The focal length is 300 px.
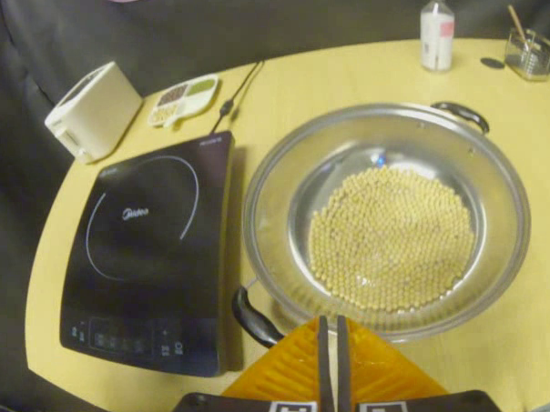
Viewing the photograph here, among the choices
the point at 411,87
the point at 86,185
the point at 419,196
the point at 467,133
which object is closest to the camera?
the point at 467,133

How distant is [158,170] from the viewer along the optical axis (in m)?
0.399

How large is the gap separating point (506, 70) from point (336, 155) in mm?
470

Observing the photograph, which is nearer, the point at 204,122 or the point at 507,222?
the point at 507,222

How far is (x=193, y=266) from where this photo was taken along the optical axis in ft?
0.969

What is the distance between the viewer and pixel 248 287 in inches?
12.55

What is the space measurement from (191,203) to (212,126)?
0.237 meters

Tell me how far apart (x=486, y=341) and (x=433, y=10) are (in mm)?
554

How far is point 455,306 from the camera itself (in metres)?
0.206

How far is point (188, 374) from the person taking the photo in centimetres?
23.1

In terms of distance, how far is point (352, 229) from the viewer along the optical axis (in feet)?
1.039

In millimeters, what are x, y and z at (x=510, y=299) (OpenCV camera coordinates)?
(236, 115, 214)

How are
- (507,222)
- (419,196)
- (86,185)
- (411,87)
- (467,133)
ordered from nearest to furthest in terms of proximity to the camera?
1. (507,222)
2. (467,133)
3. (419,196)
4. (411,87)
5. (86,185)

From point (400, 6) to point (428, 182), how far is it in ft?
1.609

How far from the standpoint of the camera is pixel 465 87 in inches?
15.77

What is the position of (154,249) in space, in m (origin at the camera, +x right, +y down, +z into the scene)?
(-0.144, 0.058, 0.322)

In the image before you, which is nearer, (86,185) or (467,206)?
(467,206)

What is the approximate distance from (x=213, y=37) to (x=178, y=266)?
22.06 inches

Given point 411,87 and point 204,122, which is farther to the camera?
point 204,122

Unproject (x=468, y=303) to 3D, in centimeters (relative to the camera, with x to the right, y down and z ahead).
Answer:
(16.0, 9.7, 19.5)

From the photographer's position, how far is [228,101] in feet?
1.646

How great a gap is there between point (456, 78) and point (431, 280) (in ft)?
1.434

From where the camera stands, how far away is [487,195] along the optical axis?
0.246 metres
